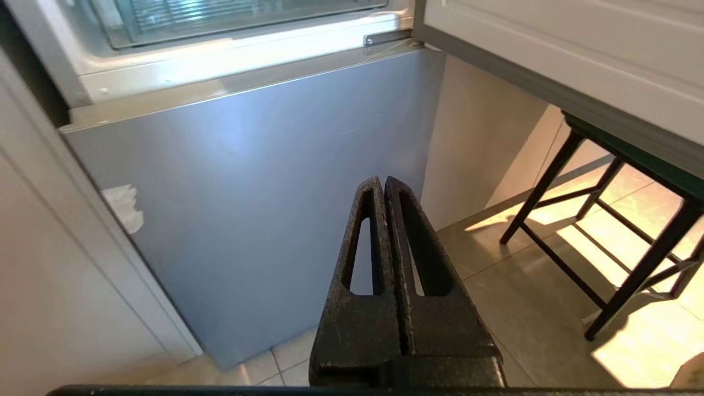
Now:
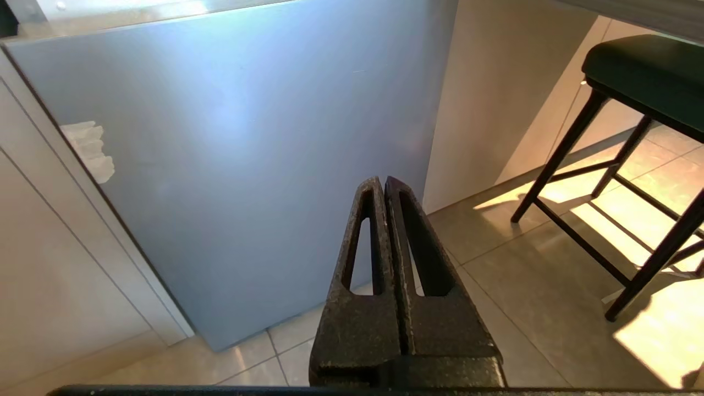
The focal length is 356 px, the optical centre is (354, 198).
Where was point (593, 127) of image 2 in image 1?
[578, 154]
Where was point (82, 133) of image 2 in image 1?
[119, 195]
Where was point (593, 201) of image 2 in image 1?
[577, 223]
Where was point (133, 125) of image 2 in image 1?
[162, 184]
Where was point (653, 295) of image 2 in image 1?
[630, 315]
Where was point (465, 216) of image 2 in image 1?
[457, 238]
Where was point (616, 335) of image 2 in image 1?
[594, 354]
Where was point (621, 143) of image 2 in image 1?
[603, 167]
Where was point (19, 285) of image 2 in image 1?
[51, 315]
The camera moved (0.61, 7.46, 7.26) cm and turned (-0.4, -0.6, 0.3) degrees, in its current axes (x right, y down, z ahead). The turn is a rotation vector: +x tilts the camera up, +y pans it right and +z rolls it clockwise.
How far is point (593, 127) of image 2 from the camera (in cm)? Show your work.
Same point in image 1: (578, 154)
Lens distortion: small
Without the rotation = (578, 154) rotated by (0.4, 0.6, -0.3) degrees = (583, 150)
Parallax in y = 150 - 127 = 23 px
Pixels from centre = 150 - 198 = -48 px
Depth = (focal length × move down - pixels from centre × move ahead) / parallax = (356 × 7.46 - (-48) × 7.26) / 23 = (2655.76 - (-348.48)) / 23 = 3004.24 / 23 = 130.6 cm
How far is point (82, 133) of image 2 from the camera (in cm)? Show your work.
Same point in image 1: (119, 195)
Lens distortion: small
Without the rotation = (119, 195) rotated by (0.4, 0.6, -0.3) degrees = (124, 194)
Parallax in y = 194 - 133 = 61 px
Pixels from centre = 194 - 198 = -4 px
Depth = (focal length × move down - pixels from centre × move ahead) / parallax = (356 × 7.46 - (-4) × 7.26) / 61 = (2655.76 - (-29.04)) / 61 = 2684.8 / 61 = 44.0 cm
